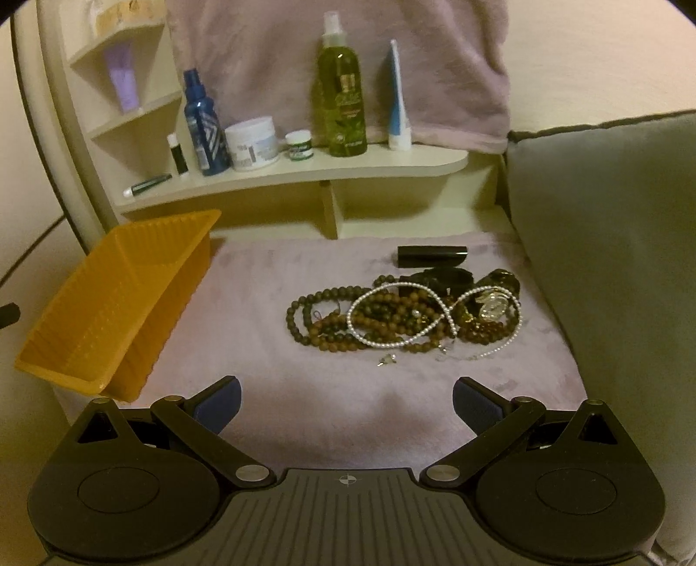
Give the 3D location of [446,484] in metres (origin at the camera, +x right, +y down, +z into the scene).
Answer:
(0.020, 0.035, 0.053)

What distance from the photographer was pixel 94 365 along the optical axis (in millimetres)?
303

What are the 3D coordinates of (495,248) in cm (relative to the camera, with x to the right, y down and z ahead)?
(18.2, -6.3, 35.8)

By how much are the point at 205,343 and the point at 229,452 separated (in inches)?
10.57

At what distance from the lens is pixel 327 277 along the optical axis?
35.9 cm

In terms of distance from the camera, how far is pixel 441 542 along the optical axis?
38 millimetres

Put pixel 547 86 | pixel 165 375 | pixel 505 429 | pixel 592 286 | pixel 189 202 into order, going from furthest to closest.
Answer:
1. pixel 189 202
2. pixel 547 86
3. pixel 165 375
4. pixel 592 286
5. pixel 505 429

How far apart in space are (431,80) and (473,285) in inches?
10.07

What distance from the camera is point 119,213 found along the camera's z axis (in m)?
0.41

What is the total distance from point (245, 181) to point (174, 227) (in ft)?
0.39

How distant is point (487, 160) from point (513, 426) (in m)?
0.43

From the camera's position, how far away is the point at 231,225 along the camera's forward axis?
491 mm

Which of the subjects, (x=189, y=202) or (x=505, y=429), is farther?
(x=189, y=202)

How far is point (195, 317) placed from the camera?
33.4 centimetres

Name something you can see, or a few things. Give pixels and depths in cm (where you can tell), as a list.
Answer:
- lilac cloth [269,348]: 29.5 cm
- green spray bottle [341,96]: 31.5 cm
- blue bottle [202,126]: 34.7 cm
- white pearl strand [350,311]
- black tube [432,255]: 34.3 cm

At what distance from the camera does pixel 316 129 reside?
15.27 inches

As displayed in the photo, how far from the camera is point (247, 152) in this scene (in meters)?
0.36

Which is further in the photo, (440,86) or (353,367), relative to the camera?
(440,86)
